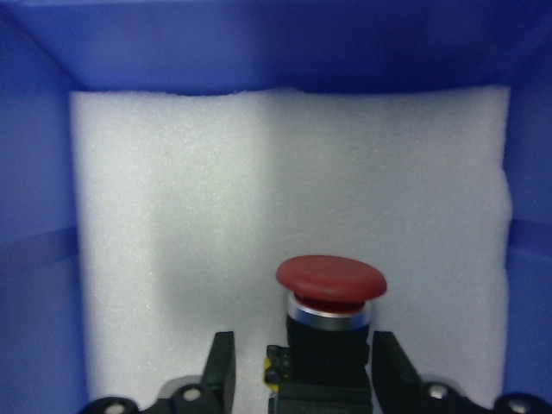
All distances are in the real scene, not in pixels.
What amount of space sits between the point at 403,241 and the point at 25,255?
13.5 cm

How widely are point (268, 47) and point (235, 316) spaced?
103 millimetres

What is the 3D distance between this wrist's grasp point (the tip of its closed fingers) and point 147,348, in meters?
0.07

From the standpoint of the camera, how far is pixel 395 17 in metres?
0.13

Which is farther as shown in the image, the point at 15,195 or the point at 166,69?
the point at 166,69

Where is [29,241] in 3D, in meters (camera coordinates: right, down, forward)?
(-0.082, 0.011, 0.132)

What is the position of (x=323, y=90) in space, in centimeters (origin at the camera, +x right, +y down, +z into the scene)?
(1.8, -4.7, 15.8)

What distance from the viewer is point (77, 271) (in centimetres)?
15.9

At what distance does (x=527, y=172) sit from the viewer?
0.15 meters

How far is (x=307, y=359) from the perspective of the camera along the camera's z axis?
136 mm

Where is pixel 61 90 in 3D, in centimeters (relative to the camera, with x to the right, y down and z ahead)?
(-8.1, -4.4, 14.9)

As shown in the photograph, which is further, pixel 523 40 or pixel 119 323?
pixel 119 323

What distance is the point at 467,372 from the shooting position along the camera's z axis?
16.2cm

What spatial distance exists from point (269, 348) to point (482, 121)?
0.12 metres

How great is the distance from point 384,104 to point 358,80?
1.4cm

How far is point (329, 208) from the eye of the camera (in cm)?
15.8

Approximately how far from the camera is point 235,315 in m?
0.16

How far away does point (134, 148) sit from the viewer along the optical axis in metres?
0.16

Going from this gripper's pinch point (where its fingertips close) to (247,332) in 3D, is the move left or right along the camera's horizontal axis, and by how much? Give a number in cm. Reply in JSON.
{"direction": "left", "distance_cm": 2.5}

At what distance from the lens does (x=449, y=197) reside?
0.515ft

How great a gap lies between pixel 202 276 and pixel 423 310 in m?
0.09

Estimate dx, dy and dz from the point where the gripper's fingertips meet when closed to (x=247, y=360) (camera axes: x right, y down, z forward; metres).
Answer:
(-0.025, 0.004, 0.003)

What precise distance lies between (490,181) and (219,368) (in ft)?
0.40

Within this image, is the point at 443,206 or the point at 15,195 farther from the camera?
the point at 443,206
